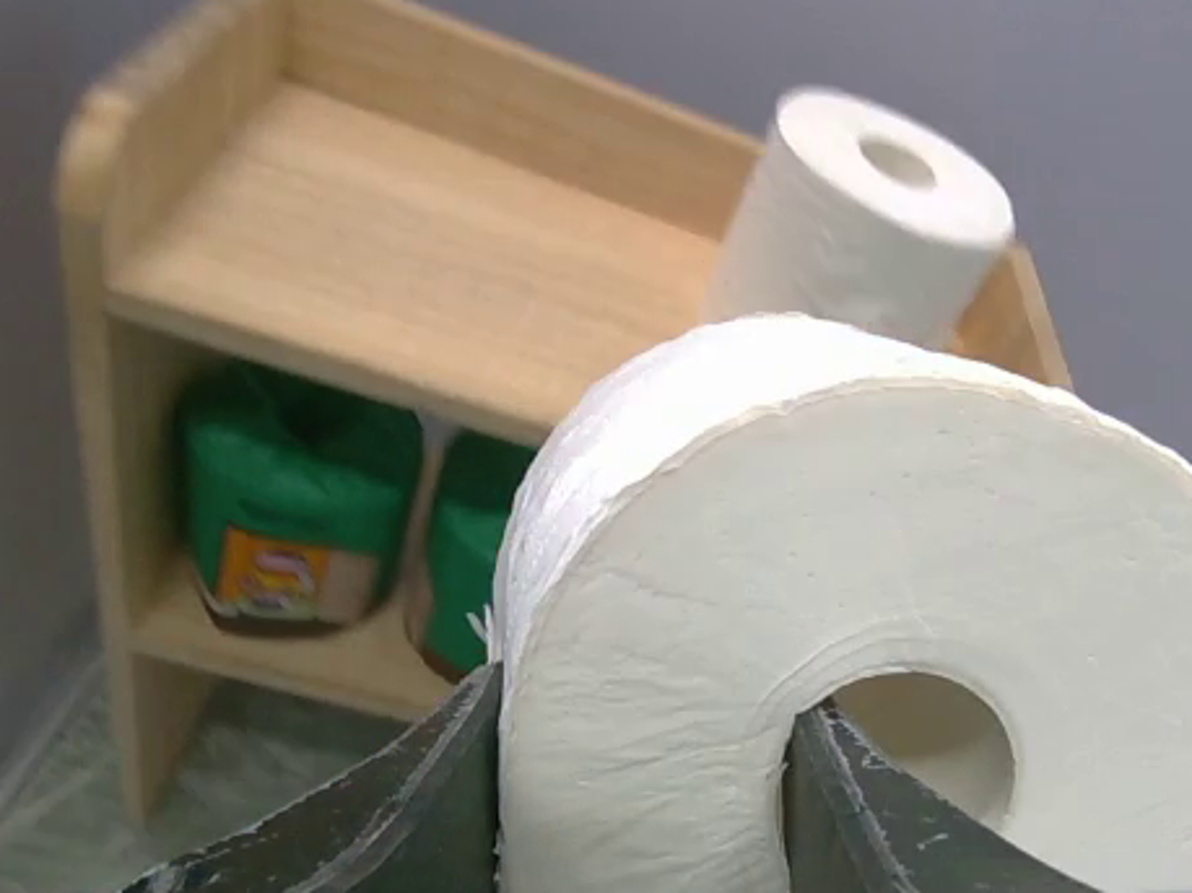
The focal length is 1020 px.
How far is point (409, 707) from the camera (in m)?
0.55
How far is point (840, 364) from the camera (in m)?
0.12
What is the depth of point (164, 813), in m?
0.67
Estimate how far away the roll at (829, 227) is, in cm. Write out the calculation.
Physical size: about 10.3 cm
Opposite edges: (745, 194), (977, 287)
Apparent size = sqrt((977 - 745)^2 + (287 - 194)^2) = 250 px
Depth = focal length * physical size / apparent size = 1020 * 10.3 / 250 = 42.0 cm
